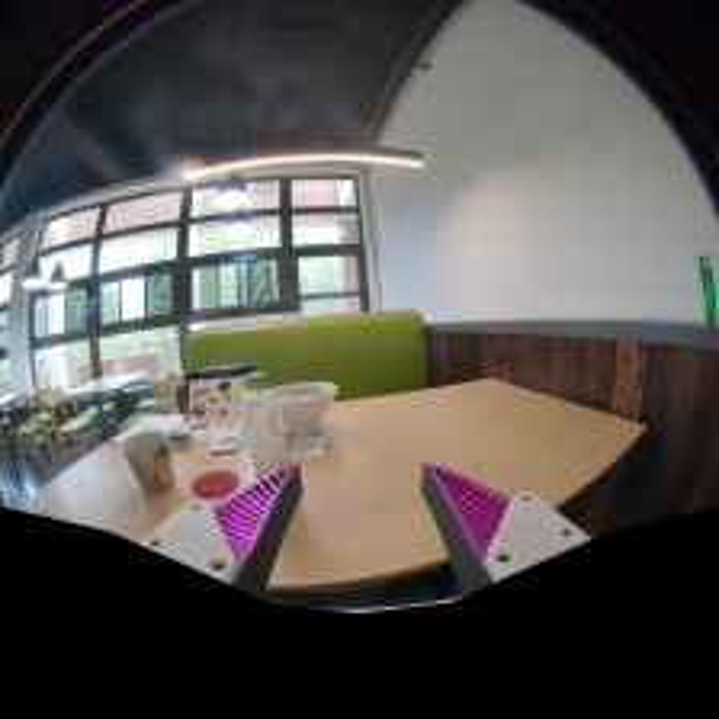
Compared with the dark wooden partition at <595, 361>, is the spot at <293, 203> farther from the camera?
Yes

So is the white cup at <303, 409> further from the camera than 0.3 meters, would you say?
Yes

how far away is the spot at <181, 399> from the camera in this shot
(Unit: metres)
2.65 meters

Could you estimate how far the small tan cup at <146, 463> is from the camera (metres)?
0.33 meters

